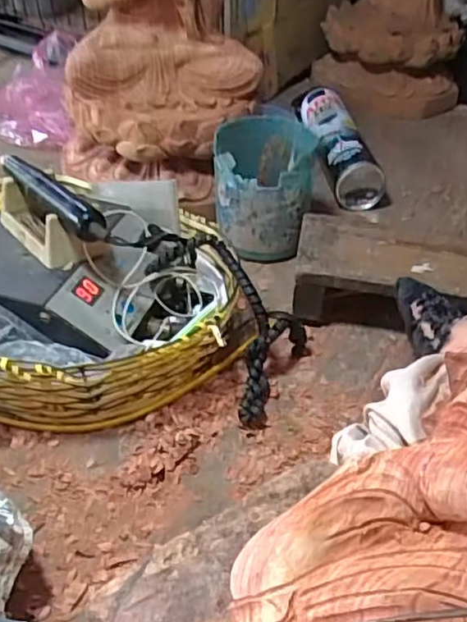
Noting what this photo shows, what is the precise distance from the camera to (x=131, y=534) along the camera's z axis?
43.0cm

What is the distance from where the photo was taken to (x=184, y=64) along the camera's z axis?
0.707 meters

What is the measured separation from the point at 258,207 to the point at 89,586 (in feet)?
1.321

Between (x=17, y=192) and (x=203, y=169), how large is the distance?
9.11 inches

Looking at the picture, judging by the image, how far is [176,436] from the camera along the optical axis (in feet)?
1.603

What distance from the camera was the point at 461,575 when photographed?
260 mm

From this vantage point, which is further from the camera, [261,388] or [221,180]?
[221,180]

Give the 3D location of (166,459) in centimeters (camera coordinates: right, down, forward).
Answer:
(-5.0, 11.3, 47.0)

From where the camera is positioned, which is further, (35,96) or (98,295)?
(35,96)

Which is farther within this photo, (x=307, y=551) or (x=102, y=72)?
(x=102, y=72)

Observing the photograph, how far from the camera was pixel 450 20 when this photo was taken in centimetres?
102.9

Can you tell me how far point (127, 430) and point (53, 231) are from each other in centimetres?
16.9

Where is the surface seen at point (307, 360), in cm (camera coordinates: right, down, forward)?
(6.9, 4.8, 58.3)

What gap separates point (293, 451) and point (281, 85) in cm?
74.8

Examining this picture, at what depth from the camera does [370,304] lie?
0.642 metres

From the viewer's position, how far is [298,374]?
1.866 ft

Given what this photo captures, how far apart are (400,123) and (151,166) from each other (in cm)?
49.5

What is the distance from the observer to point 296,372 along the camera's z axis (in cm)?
57.2

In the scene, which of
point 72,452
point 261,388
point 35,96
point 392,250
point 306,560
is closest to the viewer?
point 306,560

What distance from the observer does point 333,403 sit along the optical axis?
54.5cm

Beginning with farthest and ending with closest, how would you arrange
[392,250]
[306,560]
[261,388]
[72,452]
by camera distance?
[392,250] > [261,388] > [72,452] > [306,560]

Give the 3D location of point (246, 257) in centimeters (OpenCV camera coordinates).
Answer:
(1.5, -5.7, 70.1)

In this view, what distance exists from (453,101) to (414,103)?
0.272 feet
